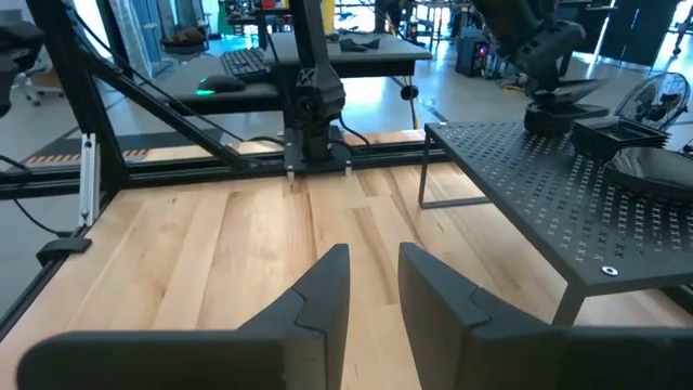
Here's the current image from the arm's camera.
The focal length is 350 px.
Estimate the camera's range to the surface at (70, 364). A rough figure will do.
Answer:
I'd say 3 cm.
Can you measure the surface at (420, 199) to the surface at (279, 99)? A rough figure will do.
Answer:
That's roughly 56 cm.
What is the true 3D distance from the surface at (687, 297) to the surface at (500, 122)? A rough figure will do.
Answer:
It comes to 29 cm.
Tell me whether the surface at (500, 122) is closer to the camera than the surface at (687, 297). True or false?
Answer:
false
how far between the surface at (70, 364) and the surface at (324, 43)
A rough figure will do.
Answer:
It comes to 61 cm.
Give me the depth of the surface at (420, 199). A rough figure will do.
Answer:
It's about 55 cm away.
